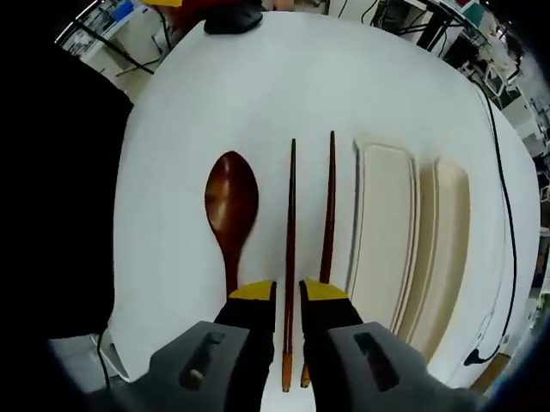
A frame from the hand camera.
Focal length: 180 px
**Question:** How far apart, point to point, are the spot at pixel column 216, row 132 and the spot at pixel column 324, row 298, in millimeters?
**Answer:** 146mm.

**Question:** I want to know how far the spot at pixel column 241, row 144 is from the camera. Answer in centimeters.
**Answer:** 13.7cm.

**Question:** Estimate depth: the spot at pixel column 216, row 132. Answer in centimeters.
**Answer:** 14.0cm.

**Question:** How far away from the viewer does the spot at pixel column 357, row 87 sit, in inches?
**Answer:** 5.7in.

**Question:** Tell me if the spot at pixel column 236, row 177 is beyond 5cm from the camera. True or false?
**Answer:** True.

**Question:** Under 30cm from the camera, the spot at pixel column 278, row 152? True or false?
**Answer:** True.

